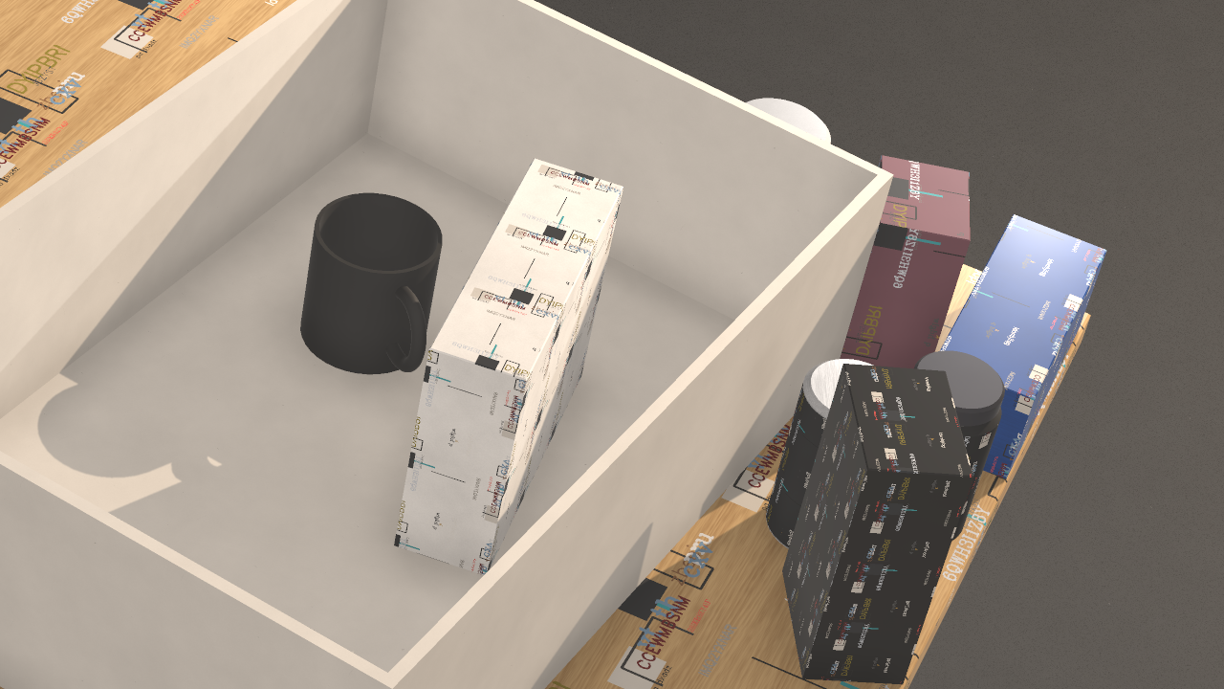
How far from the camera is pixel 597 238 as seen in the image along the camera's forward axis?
6.201ft

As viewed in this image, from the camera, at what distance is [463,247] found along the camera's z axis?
212.5 centimetres

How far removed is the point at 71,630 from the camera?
1.681m

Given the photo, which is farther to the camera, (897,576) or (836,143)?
(836,143)

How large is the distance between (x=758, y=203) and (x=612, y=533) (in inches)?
13.70

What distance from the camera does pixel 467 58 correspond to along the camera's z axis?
212.3cm

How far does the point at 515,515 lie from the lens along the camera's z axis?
75.78 inches

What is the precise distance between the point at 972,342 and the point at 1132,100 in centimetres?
192.7

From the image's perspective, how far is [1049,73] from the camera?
3896 mm

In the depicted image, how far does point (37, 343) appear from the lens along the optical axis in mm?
1907

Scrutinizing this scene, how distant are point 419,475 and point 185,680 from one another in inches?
9.74

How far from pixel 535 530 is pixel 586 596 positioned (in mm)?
145

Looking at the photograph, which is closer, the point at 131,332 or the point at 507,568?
the point at 507,568

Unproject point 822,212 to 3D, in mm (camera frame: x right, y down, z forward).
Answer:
(142, -89, 2029)

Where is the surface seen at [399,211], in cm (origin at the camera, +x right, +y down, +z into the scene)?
(-14.2, -8.9, 201.5)

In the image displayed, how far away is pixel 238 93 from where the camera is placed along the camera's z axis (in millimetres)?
1995

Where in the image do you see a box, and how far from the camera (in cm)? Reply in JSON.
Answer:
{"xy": [875, 523], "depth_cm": 177.8}

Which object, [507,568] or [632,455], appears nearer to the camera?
[507,568]
